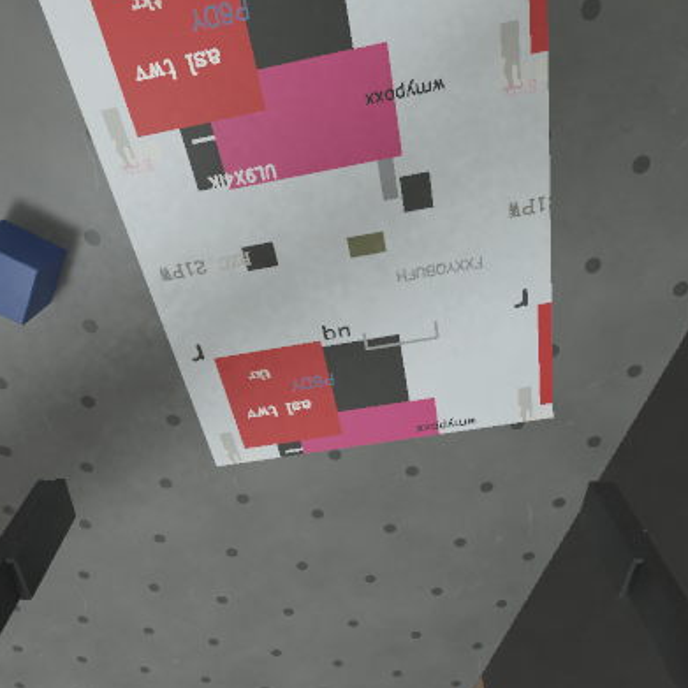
Query: camera to the block near 9,271 distance pls
A) 20.1 cm
B) 28.2 cm
Result: B) 28.2 cm
Query: camera to pixel 176,210 distance pls
A) 30.0 cm
B) 65.4 cm
Result: A) 30.0 cm
Query: camera to pixel 169,95 distance pls
A) 14.9 cm
B) 8.0 cm
C) 27.9 cm
Result: C) 27.9 cm
